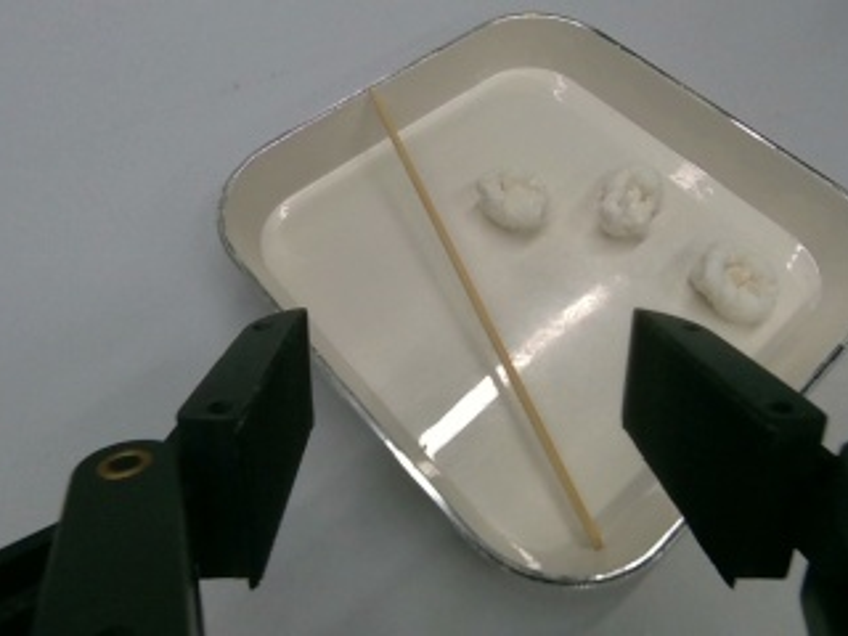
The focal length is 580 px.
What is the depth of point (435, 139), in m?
0.20
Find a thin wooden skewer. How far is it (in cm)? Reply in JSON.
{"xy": [377, 102], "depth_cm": 18.8}
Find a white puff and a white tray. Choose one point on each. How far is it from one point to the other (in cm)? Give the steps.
White puff: pixel (732, 279), depth ≈ 16.0 cm
White tray: pixel (533, 99), depth ≈ 20.8 cm
Gap in the image plane ≈ 8.2 cm
Depth gap = 20.8 - 16.0 = 4.8 cm
Straight-line distance = sqrt(gap in the image plane^2 + depth gap^2) = sqrt(8.2^2 + 4.8^2) = 9.5 cm
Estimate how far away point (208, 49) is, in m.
0.22
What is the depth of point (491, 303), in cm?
16.7
